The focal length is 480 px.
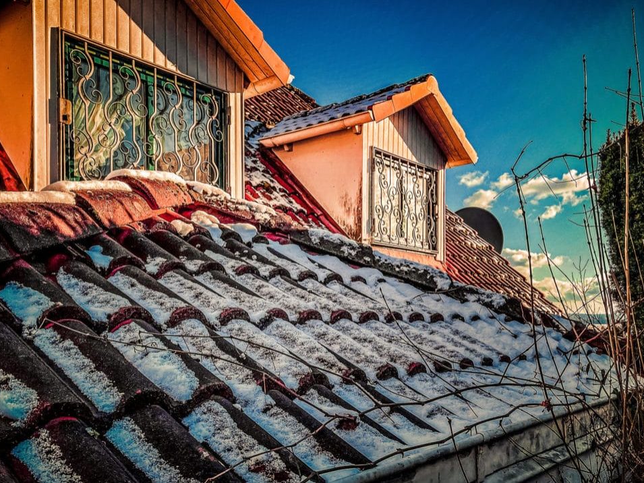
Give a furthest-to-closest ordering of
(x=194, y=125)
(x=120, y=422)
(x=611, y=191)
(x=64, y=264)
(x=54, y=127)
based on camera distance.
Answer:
(x=611, y=191) > (x=194, y=125) > (x=54, y=127) > (x=64, y=264) > (x=120, y=422)

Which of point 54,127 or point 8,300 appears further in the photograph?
point 54,127

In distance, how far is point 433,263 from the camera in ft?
23.2

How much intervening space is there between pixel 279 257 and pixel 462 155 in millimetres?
4947

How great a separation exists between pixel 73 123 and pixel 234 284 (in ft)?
7.02

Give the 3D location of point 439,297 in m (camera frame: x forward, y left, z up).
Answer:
(3.87, -0.94, -0.45)

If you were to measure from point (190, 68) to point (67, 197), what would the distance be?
2250 mm

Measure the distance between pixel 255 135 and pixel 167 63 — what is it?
2.81 meters

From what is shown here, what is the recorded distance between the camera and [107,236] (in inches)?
107

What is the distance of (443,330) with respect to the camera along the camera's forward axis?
3088mm

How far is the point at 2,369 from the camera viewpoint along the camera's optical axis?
4.52 feet

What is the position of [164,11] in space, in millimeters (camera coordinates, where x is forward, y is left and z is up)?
(4306, 1414, 2064)

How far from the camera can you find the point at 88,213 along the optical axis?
9.02 ft

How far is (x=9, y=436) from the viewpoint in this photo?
3.81 feet

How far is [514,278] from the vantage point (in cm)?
963

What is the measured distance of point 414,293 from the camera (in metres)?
3.70

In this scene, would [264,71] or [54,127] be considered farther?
[264,71]

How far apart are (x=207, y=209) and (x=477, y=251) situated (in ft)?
24.4

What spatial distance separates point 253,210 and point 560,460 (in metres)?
2.69

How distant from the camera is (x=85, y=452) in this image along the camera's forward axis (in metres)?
1.16

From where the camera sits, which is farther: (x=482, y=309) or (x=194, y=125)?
(x=194, y=125)

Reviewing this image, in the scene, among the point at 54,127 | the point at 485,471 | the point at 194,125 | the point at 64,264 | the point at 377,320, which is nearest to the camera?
the point at 485,471

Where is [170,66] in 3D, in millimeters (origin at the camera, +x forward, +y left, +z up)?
(4326, 1360, 1575)
